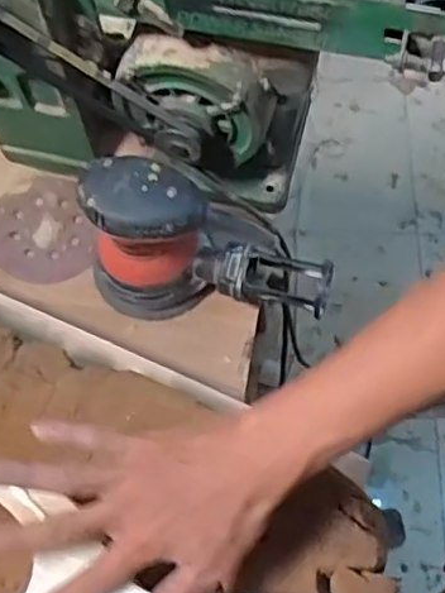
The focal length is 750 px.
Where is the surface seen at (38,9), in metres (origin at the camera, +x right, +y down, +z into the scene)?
(-0.137, -0.214, 0.597)

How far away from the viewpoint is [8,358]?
0.620m

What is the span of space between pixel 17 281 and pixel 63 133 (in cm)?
15.2

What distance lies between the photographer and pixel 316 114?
1.640m

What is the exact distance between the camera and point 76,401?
60.2 centimetres

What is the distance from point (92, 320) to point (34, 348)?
0.439 feet

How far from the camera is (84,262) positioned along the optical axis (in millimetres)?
768

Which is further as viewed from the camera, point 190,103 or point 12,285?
point 12,285

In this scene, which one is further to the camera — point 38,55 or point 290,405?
point 38,55

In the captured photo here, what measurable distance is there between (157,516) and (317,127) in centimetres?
130.4

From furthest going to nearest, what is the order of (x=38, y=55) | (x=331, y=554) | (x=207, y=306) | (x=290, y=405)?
(x=207, y=306) > (x=38, y=55) > (x=331, y=554) > (x=290, y=405)

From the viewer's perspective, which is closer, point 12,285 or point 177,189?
point 177,189

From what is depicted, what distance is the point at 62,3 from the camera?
1.981ft

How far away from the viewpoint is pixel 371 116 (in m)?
1.647

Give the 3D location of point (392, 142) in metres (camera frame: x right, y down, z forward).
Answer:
(0.377, -0.338, 1.660)

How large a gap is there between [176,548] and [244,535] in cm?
4.3

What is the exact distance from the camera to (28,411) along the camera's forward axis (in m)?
0.597

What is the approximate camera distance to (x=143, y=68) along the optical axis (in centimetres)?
64.5

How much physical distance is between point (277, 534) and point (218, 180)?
1.231 feet

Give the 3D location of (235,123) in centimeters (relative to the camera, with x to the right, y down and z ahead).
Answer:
(1.3, -15.2, 68.1)

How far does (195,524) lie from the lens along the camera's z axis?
1.492 feet

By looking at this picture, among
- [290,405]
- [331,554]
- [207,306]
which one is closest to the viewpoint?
[290,405]

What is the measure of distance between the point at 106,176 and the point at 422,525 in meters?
0.945
